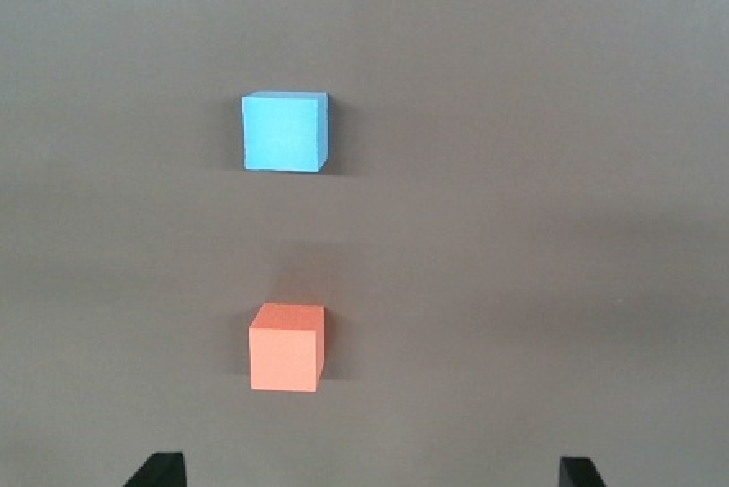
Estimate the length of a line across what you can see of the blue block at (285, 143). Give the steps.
Real span ≈ 6.3 cm
Opposite edges: (285, 92), (285, 171)
Span in pixels = 171 − 92 = 79 px
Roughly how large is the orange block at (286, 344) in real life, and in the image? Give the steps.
Real span ≈ 7.9 cm
Opposite edges: (284, 389), (288, 305)
Span in pixels = √((288 − 284)² + (389 − 305)²) = 84 px
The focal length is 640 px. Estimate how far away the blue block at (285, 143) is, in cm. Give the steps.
Depth = focal length × real span / span in pixels = 640 × 6.3 / 79 = 51.0 cm
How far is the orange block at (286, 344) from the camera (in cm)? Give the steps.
Depth = focal length × real span / span in pixels = 640 × 7.9 / 84 = 60.2 cm
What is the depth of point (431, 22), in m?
0.55
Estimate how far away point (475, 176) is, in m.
0.59
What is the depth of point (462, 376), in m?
0.65
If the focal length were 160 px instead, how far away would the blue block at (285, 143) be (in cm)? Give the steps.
Depth = focal length × real span / span in pixels = 160 × 6.3 / 79 = 12.8 cm
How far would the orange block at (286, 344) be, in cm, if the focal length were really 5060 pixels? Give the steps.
Depth = focal length × real span / span in pixels = 5060 × 7.9 / 84 = 475.9 cm
